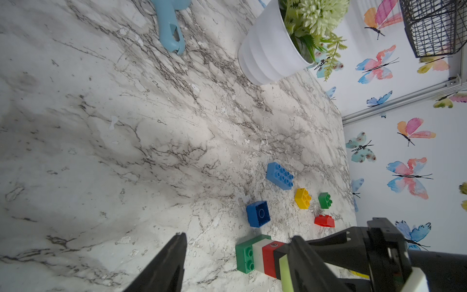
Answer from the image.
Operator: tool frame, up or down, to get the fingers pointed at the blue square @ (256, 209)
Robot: Down
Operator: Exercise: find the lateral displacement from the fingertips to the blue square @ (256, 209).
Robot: 0.036 m right
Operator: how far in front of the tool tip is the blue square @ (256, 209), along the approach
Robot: Around 0.137 m
